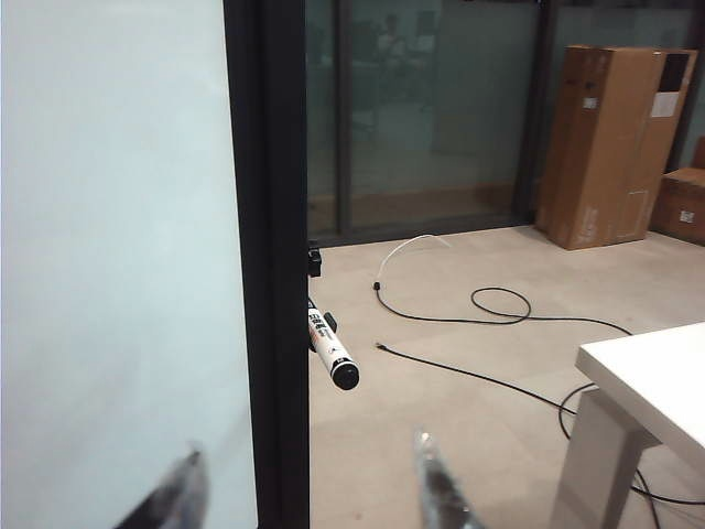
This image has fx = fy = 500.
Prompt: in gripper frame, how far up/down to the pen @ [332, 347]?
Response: 11.6 cm down.

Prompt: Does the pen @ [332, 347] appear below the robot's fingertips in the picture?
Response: Nope.

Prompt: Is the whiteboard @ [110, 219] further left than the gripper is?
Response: Yep.

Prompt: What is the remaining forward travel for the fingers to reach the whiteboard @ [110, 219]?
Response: 16.8 cm.

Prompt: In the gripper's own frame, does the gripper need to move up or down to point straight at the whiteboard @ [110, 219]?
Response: Down.

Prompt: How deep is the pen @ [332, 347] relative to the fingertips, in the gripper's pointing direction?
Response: 16.4 cm.

